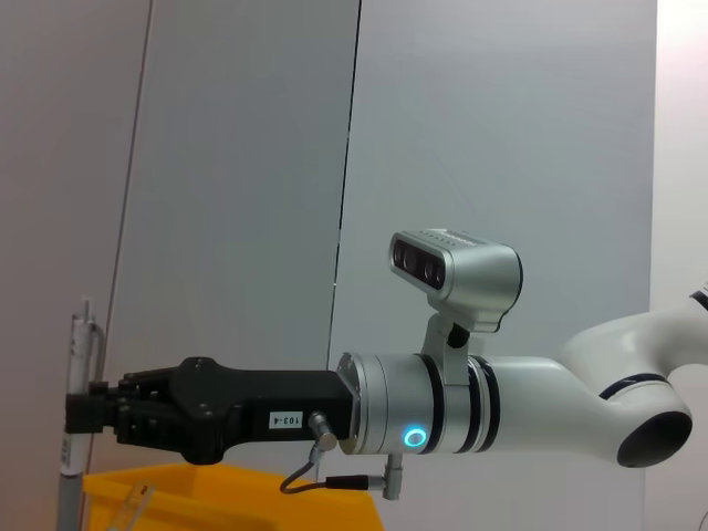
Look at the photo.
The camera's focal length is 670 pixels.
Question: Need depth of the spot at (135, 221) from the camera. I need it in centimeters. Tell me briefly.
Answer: The camera is separated from the spot at (135, 221) by 60.4 cm.

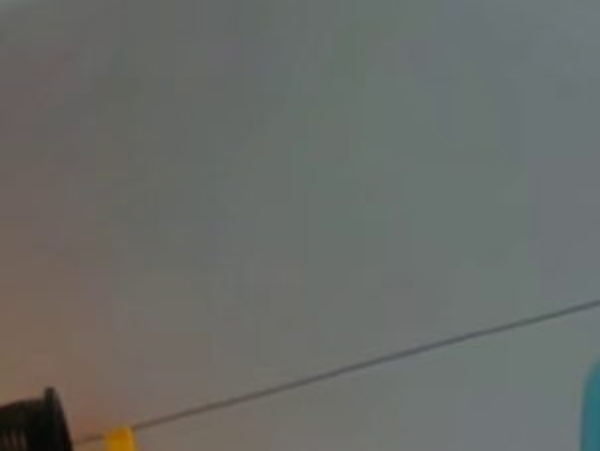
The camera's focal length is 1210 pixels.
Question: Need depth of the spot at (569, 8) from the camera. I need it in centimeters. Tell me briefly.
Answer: The camera is separated from the spot at (569, 8) by 47.9 cm.

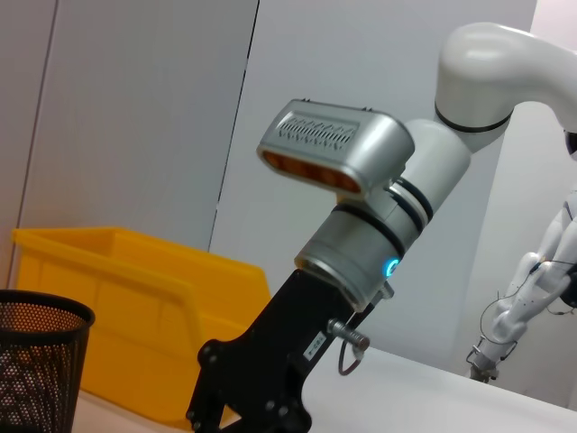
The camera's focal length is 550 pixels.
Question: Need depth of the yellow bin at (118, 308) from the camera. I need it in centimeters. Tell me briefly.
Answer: The camera is separated from the yellow bin at (118, 308) by 45.3 cm.

